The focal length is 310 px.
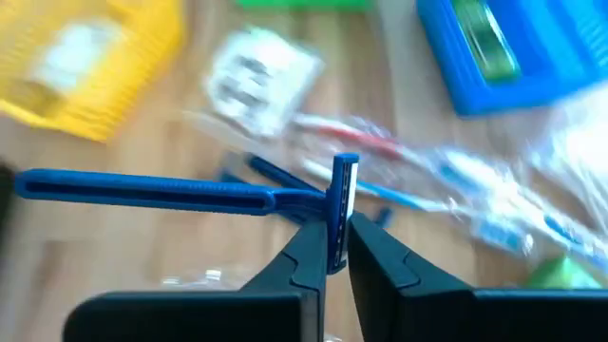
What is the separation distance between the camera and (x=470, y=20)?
0.802 ft

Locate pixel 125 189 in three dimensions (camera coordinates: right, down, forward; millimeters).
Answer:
(-58, 6, 96)

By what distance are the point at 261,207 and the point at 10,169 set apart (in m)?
0.248

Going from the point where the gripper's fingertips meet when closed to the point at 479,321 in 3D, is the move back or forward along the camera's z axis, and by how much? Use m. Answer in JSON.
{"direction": "back", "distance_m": 0.073}

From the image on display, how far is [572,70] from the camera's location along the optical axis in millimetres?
236

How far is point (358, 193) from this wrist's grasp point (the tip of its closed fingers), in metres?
0.120

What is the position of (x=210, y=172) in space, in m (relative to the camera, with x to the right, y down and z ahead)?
(-0.077, 0.001, 0.237)

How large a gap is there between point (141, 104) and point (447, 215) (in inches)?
10.29

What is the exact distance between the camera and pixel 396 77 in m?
0.262

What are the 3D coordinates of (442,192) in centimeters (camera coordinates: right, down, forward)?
(9.4, 1.5, 21.9)

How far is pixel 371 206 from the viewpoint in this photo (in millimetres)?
222

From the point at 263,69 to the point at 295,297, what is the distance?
225 mm

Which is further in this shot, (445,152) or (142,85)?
(142,85)

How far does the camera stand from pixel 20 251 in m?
0.221

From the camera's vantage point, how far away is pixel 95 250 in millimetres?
219

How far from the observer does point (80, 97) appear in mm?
211

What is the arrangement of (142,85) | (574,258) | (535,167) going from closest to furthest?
(574,258) → (535,167) → (142,85)

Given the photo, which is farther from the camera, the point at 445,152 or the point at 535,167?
the point at 535,167

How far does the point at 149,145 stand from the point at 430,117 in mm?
227

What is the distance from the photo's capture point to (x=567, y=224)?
18.6cm

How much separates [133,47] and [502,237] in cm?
29.7

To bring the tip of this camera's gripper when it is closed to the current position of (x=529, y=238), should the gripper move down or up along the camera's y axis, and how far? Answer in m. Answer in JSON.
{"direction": "down", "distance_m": 0.025}

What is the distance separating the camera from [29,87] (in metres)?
0.255

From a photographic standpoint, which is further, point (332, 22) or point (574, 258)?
point (332, 22)

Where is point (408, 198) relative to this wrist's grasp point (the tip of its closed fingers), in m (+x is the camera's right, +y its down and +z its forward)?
(0.059, 0.000, 0.108)

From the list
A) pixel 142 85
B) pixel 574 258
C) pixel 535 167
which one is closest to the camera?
pixel 574 258
